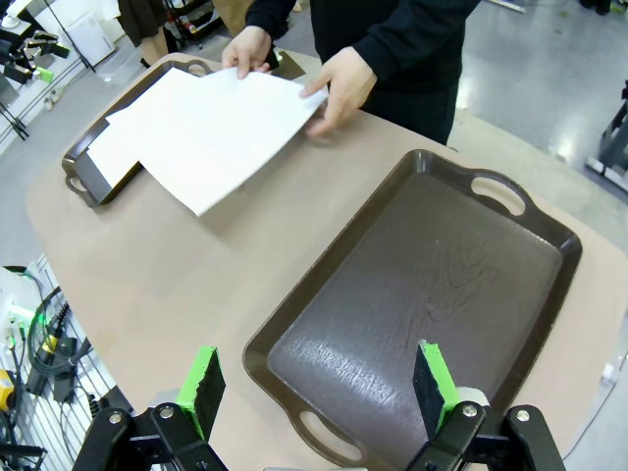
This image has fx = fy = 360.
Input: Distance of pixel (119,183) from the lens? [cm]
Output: 65.7 cm
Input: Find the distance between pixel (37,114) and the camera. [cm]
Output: 304.3 cm
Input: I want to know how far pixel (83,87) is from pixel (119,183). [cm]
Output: 321.6 cm
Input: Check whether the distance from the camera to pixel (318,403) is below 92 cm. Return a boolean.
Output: true
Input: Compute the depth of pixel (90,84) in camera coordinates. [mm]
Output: 2789 mm
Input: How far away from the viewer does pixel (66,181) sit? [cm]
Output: 69.5 cm
